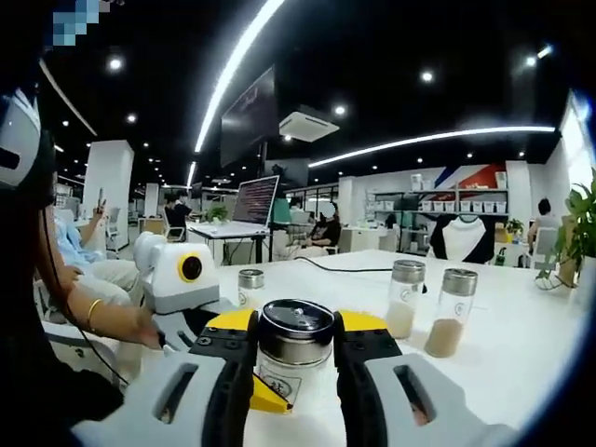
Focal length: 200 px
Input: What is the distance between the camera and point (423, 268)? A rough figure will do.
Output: about 24 centimeters
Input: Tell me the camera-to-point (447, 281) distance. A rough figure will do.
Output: about 19 centimeters
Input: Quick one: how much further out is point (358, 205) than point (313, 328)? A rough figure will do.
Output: about 533 centimeters
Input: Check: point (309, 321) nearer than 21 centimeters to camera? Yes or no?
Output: yes
